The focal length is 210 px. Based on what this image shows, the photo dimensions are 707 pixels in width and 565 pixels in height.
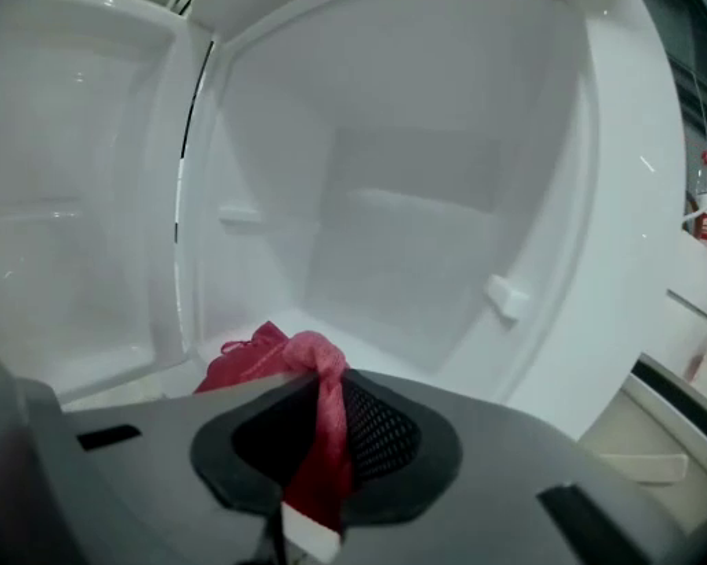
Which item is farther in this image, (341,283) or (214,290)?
(341,283)

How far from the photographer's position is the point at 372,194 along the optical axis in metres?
0.227

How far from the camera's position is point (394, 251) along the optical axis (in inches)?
9.07

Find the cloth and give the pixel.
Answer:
(287, 355)

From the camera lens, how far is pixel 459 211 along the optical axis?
0.190 meters

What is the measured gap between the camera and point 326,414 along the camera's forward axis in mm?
100

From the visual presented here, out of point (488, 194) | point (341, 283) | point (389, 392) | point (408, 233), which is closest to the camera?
point (389, 392)

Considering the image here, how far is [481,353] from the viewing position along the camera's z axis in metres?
0.197

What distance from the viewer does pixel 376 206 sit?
0.751 feet

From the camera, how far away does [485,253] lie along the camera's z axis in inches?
7.28

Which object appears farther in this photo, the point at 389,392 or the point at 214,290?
the point at 214,290

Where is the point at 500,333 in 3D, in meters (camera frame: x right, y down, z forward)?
(0.148, 0.052, 0.185)

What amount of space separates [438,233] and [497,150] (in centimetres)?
10.3

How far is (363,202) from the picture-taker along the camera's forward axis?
235mm

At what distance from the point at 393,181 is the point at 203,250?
208mm

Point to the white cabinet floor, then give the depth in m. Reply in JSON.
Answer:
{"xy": [431, 338], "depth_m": 0.226}

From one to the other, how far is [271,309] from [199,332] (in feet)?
0.311

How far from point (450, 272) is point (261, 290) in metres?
0.216

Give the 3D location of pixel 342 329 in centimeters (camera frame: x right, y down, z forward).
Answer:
(-1.5, 6.5, 28.1)
